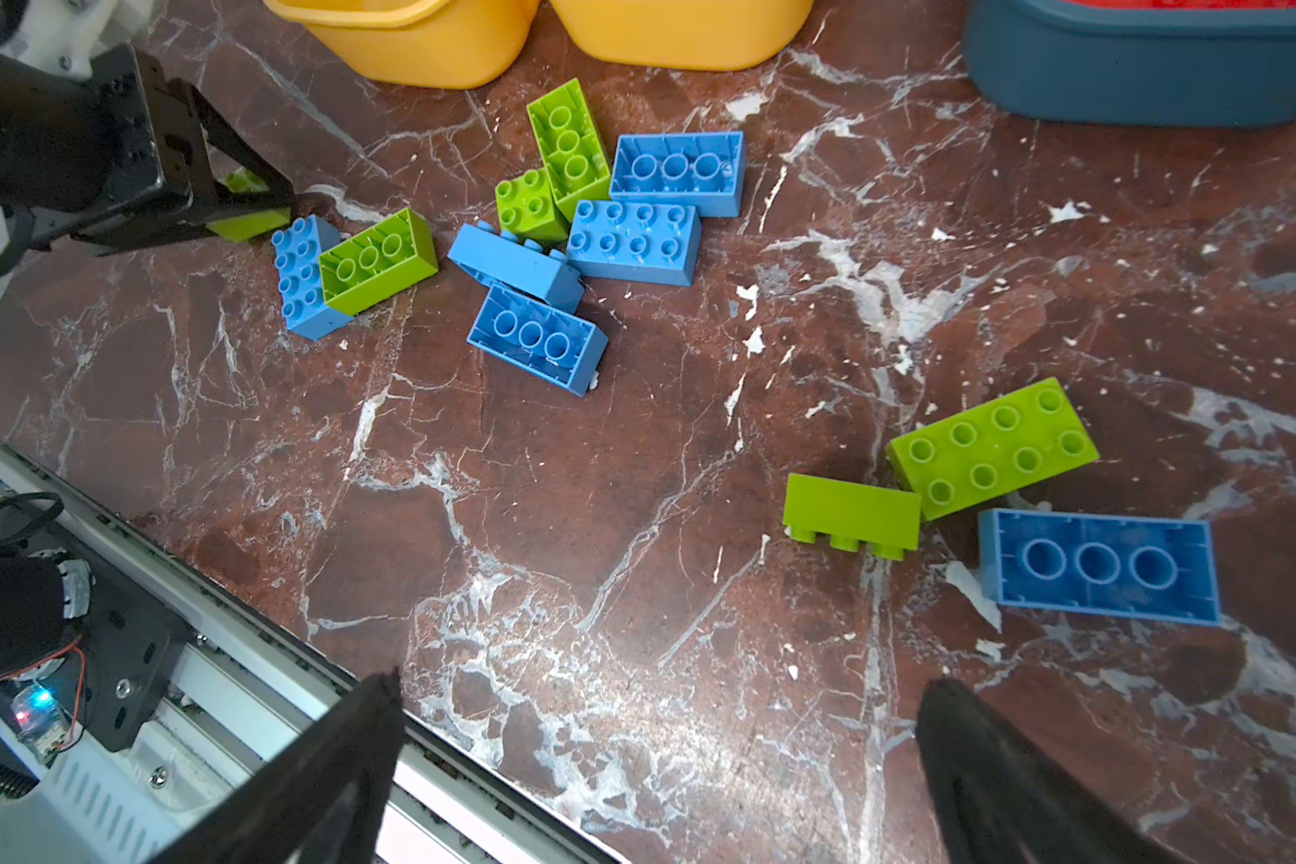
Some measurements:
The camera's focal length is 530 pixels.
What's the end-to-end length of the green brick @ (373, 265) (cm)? 7.1
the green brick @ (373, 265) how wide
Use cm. 4.2
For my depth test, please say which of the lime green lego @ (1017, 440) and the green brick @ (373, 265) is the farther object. green brick
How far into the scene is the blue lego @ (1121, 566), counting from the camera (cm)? 18.5
